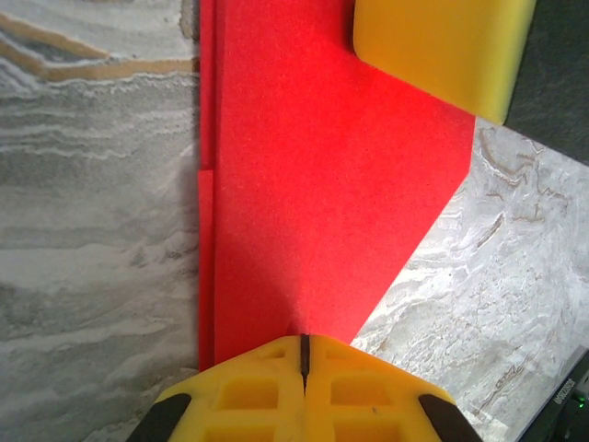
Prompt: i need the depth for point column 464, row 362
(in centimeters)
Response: 17.7 cm, roughly.

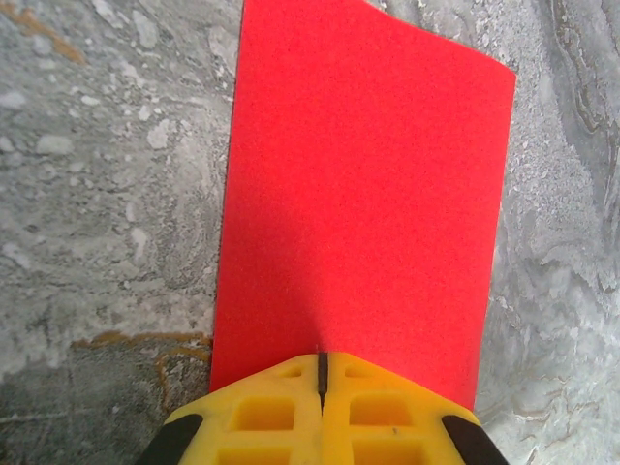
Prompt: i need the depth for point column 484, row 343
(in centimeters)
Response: 14.6 cm, roughly.

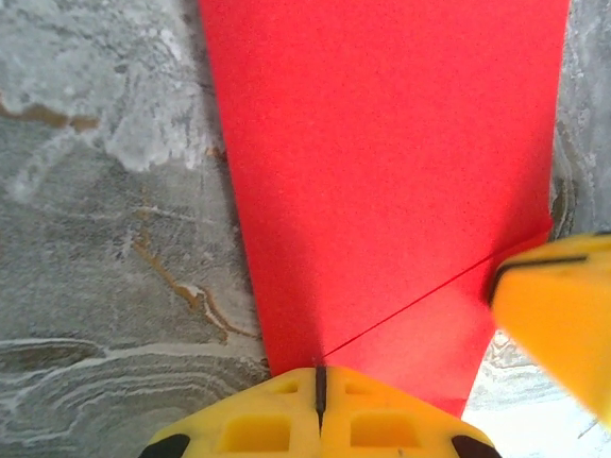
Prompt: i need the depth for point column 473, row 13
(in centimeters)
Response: 8.8 cm, roughly.

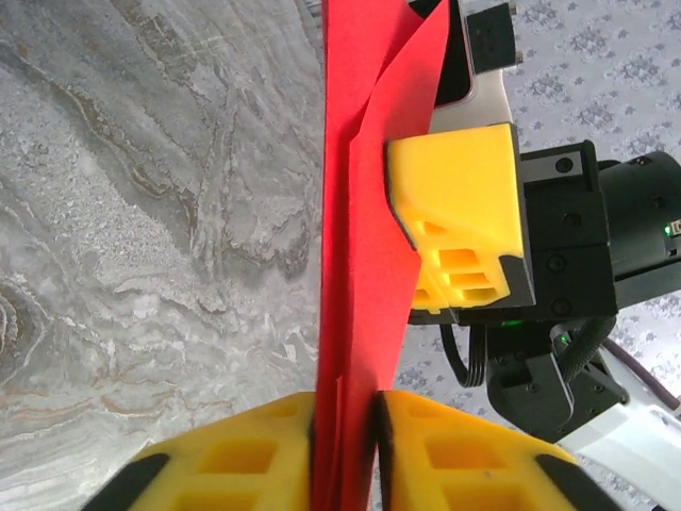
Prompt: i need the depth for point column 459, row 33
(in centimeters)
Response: 16.0 cm, roughly.

